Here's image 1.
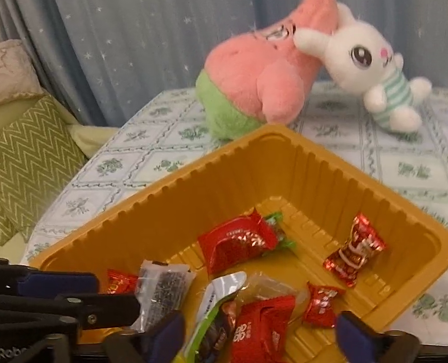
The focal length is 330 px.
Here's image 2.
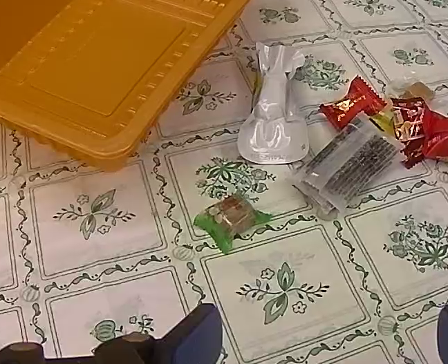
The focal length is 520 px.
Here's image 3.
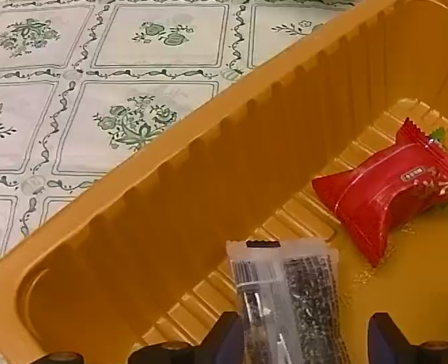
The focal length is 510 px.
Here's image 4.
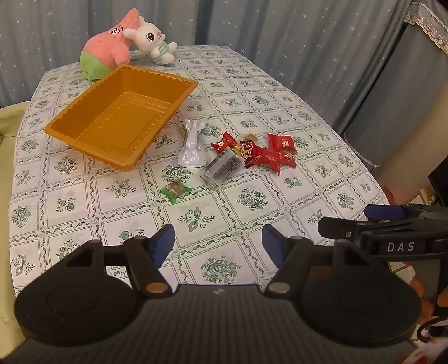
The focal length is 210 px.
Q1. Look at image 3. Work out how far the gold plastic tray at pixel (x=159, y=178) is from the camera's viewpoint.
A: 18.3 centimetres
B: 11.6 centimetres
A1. A: 18.3 centimetres

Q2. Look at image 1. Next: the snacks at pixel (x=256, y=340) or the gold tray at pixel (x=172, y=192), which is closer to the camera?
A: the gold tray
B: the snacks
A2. B: the snacks

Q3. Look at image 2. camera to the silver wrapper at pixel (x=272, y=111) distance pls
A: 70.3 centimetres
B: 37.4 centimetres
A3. B: 37.4 centimetres

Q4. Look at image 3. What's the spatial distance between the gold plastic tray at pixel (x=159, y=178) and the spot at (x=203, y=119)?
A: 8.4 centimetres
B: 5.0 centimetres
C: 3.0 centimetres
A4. C: 3.0 centimetres

